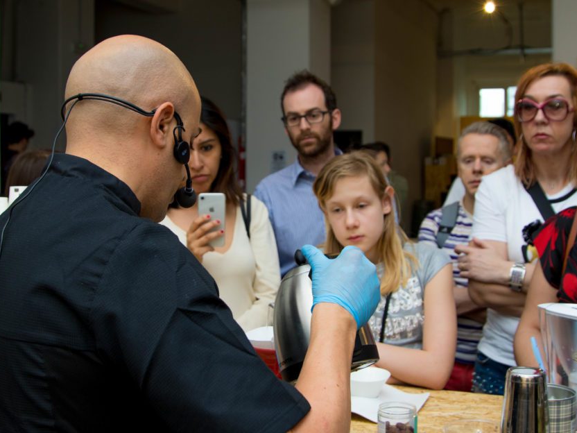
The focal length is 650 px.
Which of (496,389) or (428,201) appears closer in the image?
(496,389)

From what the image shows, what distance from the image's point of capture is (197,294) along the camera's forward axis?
909 millimetres

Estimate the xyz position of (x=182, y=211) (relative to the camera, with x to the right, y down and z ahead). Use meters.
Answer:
(-0.40, -0.02, 2.41)

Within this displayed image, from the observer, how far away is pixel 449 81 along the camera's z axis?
13.7 metres

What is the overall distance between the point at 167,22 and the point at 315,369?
27.4ft

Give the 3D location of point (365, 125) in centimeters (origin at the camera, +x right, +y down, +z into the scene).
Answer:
(115, -135, 965)

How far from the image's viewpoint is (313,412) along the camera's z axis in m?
0.93

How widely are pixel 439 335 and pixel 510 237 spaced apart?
532 millimetres

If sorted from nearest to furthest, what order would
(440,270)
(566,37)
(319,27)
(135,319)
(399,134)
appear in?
(135,319) < (440,270) < (566,37) < (319,27) < (399,134)

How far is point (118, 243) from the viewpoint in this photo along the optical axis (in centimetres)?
90

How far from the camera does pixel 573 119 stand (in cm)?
222

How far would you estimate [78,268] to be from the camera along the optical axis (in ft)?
2.93

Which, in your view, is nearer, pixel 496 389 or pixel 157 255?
pixel 157 255

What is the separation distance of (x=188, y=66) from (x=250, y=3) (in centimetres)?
292

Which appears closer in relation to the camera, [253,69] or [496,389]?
[496,389]

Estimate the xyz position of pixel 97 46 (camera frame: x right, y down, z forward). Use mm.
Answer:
(-328, -292, 1111)

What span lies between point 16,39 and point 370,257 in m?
6.57

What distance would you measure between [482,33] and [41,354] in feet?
44.5

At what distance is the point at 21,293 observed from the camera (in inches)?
35.8

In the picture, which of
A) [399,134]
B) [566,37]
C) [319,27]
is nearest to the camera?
[566,37]

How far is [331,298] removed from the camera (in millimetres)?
1110

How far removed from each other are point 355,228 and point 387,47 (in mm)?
8829

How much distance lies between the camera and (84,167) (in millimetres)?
1012
